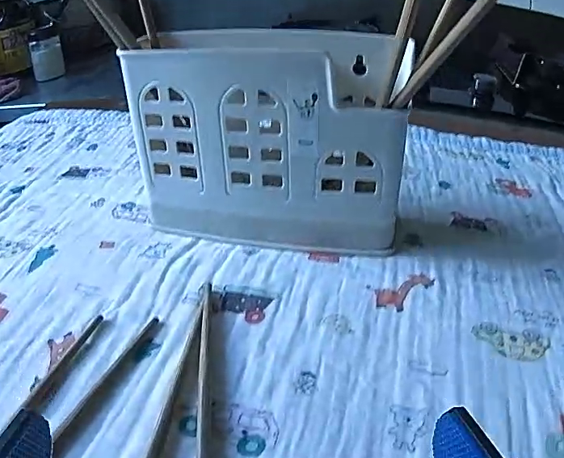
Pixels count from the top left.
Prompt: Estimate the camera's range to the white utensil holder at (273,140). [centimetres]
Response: 31.9 cm

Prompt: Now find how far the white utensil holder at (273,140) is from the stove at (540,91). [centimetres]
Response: 68.1 cm

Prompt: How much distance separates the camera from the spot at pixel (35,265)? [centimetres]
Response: 34.3 cm

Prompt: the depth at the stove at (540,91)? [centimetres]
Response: 77.8 cm

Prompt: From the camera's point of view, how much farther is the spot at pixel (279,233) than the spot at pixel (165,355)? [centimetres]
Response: 8.7 cm

